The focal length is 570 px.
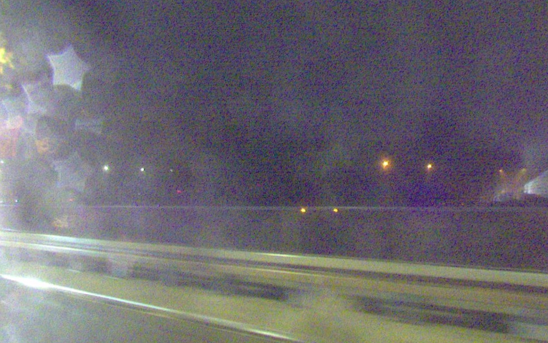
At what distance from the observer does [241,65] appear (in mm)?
2312

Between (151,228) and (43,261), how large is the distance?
256cm

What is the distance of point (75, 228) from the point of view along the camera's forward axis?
15906mm

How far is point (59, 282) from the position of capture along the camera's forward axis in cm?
965

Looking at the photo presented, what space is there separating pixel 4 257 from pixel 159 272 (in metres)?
5.37

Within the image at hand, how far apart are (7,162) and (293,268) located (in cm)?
6841

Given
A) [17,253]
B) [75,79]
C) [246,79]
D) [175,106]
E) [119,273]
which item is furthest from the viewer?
[17,253]

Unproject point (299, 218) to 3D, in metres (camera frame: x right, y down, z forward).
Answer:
(0.43, 0.83, 10.35)

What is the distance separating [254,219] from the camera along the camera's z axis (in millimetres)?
11086

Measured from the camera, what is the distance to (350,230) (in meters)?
9.72

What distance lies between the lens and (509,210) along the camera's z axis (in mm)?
8116

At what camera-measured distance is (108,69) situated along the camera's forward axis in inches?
100

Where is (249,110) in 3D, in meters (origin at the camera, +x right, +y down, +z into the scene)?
(-0.11, -0.25, 2.41)

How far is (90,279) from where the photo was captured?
974 centimetres

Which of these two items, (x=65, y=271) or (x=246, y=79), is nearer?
(x=246, y=79)

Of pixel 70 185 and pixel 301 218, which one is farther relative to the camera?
pixel 70 185

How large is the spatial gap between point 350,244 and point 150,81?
7698 millimetres

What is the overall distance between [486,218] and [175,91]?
271 inches

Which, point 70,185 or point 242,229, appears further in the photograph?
point 70,185

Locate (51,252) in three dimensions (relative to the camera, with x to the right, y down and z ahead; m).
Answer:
(-4.21, 1.49, 10.44)

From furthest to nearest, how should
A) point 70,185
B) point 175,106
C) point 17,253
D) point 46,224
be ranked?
point 70,185 > point 46,224 > point 17,253 > point 175,106

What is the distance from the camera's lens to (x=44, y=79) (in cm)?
277

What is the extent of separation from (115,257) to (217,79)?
725 centimetres
